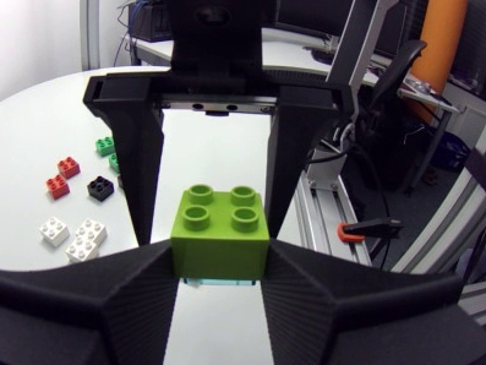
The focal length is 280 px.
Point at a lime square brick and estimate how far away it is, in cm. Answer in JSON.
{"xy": [220, 228], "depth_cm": 9.1}
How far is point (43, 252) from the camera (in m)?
0.32
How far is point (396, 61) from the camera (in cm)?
96.7
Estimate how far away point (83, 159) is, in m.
0.49
